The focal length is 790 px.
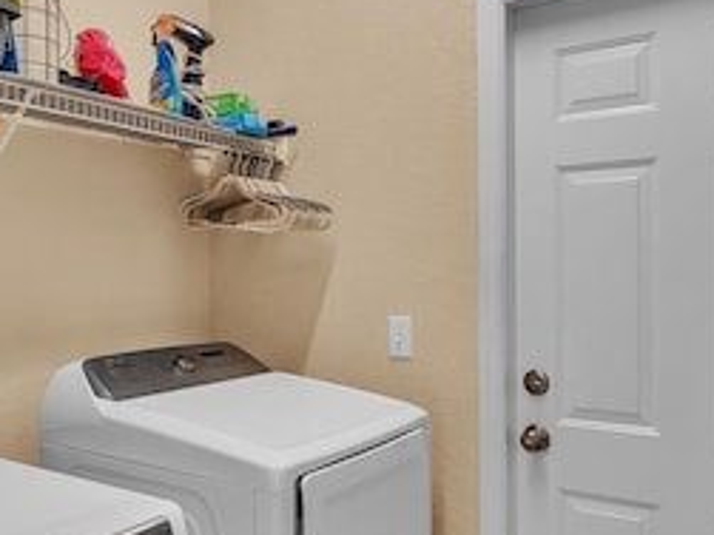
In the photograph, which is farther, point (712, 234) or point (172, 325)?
point (172, 325)

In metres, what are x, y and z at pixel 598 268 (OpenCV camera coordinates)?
(0.58, 0.01, 2.06)

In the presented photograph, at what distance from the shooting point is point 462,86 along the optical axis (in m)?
2.15

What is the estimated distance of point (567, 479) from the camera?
2.09m

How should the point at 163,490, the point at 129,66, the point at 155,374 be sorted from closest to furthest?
the point at 163,490 < the point at 155,374 < the point at 129,66

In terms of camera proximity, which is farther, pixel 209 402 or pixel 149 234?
pixel 149 234

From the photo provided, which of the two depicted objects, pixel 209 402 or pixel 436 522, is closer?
pixel 209 402

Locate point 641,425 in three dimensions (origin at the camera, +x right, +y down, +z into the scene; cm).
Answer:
(67, 38, 202)

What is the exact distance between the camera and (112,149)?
2.13m

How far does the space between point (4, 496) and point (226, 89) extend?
1635mm

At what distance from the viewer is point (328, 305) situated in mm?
2341

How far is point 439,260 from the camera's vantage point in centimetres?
218

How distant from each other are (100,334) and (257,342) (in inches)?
20.9

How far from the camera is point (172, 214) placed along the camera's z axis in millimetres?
2362

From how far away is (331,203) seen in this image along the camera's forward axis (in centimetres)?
233

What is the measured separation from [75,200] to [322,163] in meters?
0.73

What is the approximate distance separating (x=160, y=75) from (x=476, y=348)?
108 cm

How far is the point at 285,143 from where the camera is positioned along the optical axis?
2378 millimetres

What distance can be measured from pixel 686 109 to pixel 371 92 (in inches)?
31.1

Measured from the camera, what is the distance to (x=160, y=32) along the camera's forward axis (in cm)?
204

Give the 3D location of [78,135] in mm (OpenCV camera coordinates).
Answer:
(-738, -347, 2016)

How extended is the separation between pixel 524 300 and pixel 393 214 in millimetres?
418

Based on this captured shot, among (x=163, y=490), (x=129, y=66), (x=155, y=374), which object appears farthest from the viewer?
(x=129, y=66)
